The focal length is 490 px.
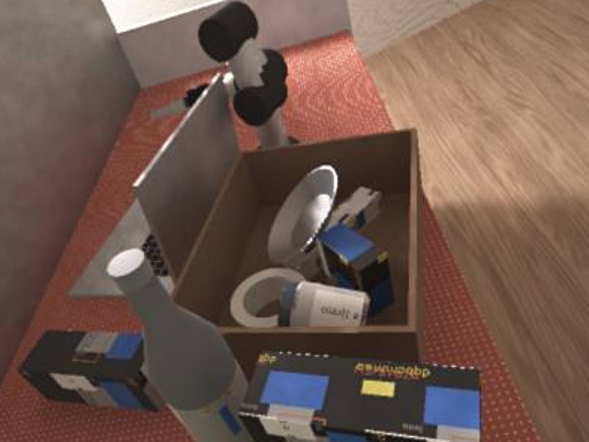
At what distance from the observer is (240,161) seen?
2.760 feet

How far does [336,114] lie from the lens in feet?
3.76

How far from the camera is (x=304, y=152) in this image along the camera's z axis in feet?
2.72

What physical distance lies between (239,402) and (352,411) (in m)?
0.15

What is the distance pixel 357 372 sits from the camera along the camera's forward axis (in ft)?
1.19

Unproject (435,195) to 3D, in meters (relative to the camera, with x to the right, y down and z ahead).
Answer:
(0.571, -0.102, 2.002)

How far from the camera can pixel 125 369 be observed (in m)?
0.59

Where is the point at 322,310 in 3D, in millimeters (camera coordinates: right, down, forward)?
(33, 104, 558)

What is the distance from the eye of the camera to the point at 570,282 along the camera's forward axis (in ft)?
4.95

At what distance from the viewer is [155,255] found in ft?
2.84

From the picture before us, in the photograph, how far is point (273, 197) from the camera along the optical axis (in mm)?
903

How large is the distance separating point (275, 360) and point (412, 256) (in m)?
0.23

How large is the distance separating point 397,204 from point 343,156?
12.1cm

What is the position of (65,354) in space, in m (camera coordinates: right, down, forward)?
(-0.307, 0.178, 0.633)

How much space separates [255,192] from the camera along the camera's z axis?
0.90 meters

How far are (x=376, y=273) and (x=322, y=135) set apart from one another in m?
0.54
